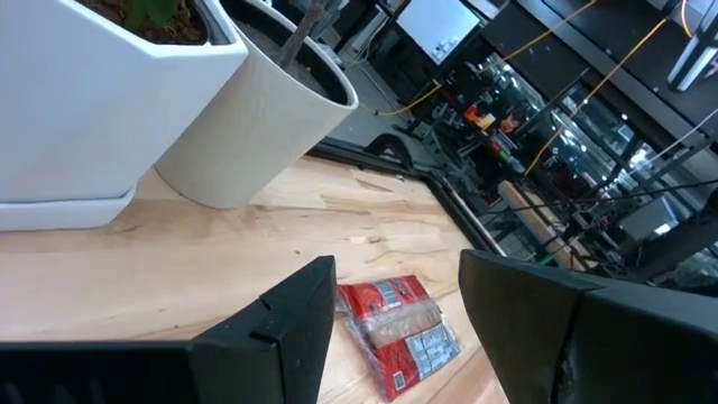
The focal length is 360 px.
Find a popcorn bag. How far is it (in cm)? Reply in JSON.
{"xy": [405, 338], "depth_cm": 32.9}
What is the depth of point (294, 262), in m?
0.31
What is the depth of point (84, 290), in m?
0.18
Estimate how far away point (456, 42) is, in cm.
305.0
